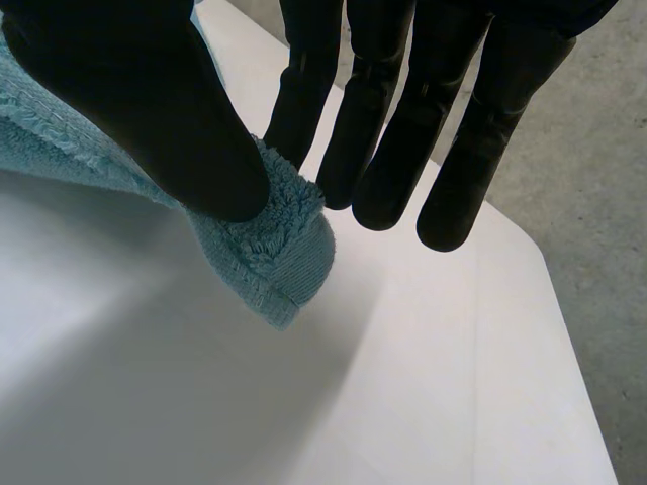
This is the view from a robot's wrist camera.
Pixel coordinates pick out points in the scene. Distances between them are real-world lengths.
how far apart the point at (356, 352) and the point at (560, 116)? Approx. 52.6 cm
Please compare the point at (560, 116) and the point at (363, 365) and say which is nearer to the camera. The point at (363, 365)
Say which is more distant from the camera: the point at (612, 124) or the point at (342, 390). The point at (612, 124)
